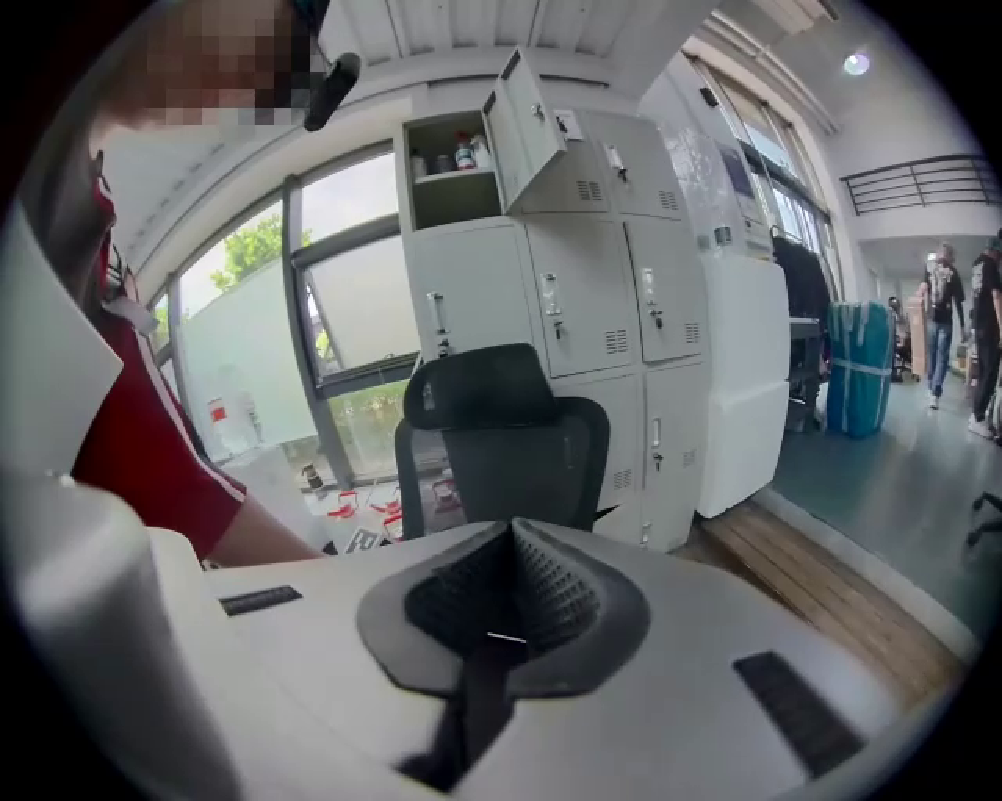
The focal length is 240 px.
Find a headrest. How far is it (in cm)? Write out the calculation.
Pixel: (489, 388)
Endpoints: (476, 351), (481, 427)
Size in the image = √((481 - 476)² + (427 - 351)²) = 76 px
Actual size ≈ 17.2 cm
Distance from the camera = focal length × actual size / size in the image = 240 × 17.2 / 76 = 54.3 cm
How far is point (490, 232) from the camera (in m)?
0.544
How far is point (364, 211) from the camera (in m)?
1.111
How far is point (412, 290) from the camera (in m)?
0.562
